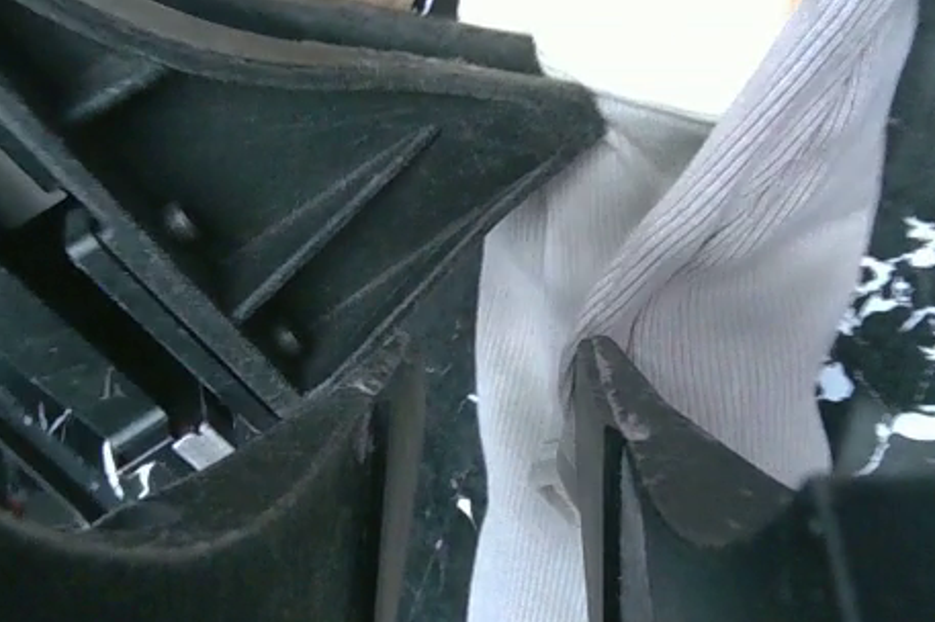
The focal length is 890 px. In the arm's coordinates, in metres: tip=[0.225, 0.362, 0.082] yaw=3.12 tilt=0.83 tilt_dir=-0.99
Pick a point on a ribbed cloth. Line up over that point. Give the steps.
Ribbed cloth: pixel (682, 250)
Where the gripper would land: (661, 270)
Gap right in the image ≈ 0.020 m
Gap up in the image ≈ 0.013 m
Image right, in the arm's axes = (cos(yaw), sin(yaw)) = (cos(3.12), sin(3.12)) = (-1.000, 0.022)
Image up, in the arm's axes = (-sin(yaw), cos(yaw)) = (-0.022, -1.000)
Move = gap right × image right + gap up × image up = 0.020 × (-1.000, 0.022) + 0.013 × (-0.022, -1.000) = (-0.020, -0.013) m
New position = tip + move = (0.225, 0.362) + (-0.020, -0.013) = (0.205, 0.349) m
Length of the move = √((-0.020)² + (-0.013)²) = 0.024 m
Lined up before moving (within 0.02 m)? 0.024 ≥ 0.02, so no
